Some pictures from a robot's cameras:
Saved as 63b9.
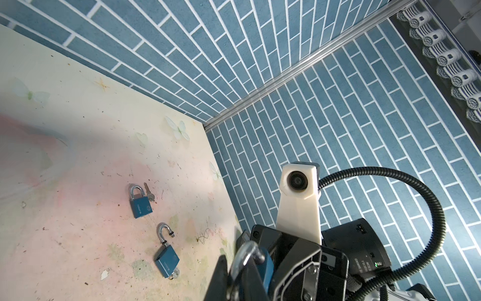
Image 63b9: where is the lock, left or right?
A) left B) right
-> A) left
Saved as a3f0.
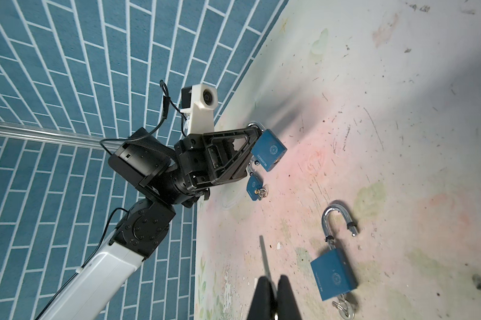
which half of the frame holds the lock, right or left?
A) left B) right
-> B) right
